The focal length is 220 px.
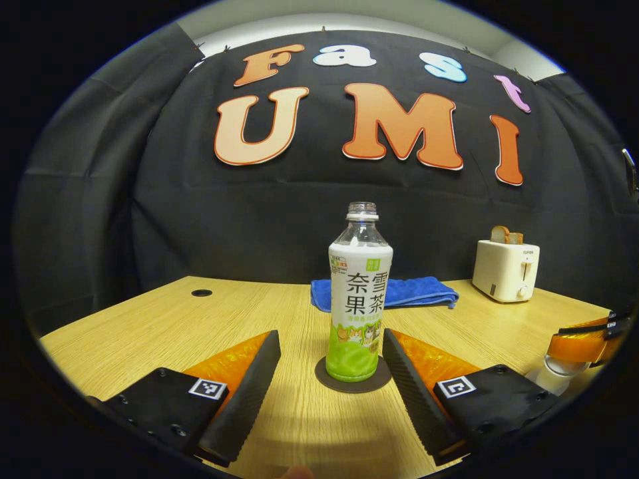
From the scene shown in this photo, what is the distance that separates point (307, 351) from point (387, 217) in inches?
17.63

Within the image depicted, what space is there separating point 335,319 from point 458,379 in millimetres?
150

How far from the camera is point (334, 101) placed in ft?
1.730

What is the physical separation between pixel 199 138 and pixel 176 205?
254mm

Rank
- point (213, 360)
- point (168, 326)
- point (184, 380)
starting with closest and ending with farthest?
point (184, 380), point (213, 360), point (168, 326)

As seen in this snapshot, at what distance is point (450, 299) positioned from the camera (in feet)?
1.373

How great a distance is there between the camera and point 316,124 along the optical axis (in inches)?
21.03

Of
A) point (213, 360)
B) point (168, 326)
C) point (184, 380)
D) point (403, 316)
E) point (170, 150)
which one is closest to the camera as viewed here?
point (184, 380)

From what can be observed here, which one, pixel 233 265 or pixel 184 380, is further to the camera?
pixel 233 265

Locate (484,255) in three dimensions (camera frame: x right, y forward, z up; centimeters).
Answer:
(49.2, 49.6, -5.0)

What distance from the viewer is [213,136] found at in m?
0.536

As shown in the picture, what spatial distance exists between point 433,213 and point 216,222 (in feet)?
2.121

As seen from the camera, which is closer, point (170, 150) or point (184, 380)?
point (184, 380)

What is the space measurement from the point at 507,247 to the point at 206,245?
2.741 feet

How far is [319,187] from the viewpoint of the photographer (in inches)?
22.00

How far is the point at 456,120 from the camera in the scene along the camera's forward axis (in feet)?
1.682

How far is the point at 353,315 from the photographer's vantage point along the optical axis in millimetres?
190

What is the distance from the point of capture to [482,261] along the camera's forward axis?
1.650 feet

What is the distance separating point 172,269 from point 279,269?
1.256 feet

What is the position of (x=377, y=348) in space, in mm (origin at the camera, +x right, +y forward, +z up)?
(63, 201, -138)

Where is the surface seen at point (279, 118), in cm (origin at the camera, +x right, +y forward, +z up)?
(-12.2, 52.5, 40.6)

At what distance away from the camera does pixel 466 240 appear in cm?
59.3

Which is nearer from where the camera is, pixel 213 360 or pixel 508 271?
pixel 213 360
